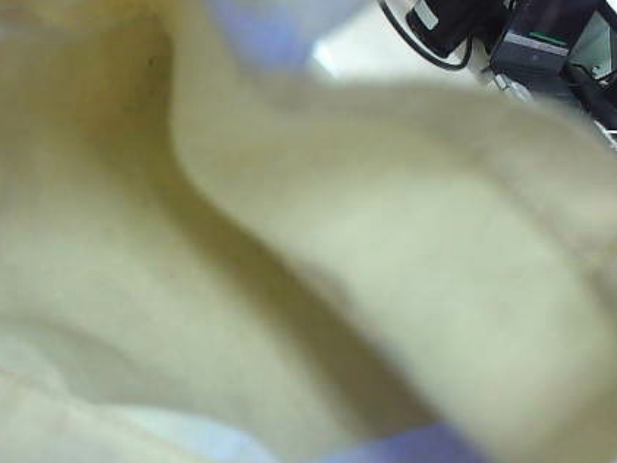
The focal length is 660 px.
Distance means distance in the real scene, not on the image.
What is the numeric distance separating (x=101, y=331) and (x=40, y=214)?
49 mm

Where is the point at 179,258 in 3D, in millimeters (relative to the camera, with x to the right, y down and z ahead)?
(-51, 11, 263)

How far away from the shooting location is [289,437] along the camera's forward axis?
251mm

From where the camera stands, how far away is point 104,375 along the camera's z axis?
220 millimetres

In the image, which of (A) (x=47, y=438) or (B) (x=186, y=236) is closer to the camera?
(A) (x=47, y=438)

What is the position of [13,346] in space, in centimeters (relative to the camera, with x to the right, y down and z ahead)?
(-9.3, 3.7, 20.9)

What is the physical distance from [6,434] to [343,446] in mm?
126

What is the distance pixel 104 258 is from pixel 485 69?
781mm

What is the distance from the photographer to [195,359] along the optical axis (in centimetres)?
24.8

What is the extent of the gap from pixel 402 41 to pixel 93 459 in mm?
665

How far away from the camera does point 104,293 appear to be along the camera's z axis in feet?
0.80

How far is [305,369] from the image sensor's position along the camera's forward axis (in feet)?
0.87

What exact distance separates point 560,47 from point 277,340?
0.92 meters

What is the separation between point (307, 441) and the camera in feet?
0.83

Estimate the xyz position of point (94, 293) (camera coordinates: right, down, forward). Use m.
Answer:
(-0.079, 0.023, 0.243)

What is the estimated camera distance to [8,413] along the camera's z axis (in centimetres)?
19.2

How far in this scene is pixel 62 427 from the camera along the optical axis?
194 millimetres

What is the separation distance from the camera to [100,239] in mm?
252
